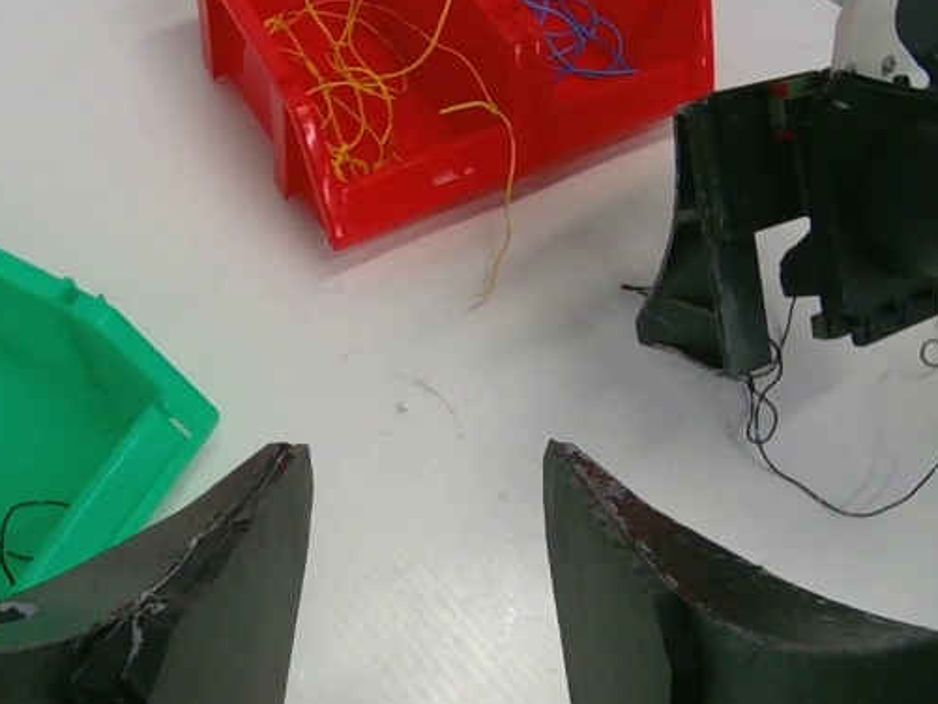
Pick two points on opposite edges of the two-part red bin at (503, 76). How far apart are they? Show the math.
Real size ≈ 27.5 cm
Edges: (216, 76), (712, 76)
Apparent size = 712 - 216 = 496 px
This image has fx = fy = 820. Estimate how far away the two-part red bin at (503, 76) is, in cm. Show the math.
Depth = focal length · real size / apparent size = 820 · 27.5 / 496 = 45.5 cm
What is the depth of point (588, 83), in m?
0.48
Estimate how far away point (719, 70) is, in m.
0.51
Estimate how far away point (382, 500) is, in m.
0.36
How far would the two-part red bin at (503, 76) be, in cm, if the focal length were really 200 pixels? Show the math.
Depth = focal length · real size / apparent size = 200 · 27.5 / 496 = 11.1 cm
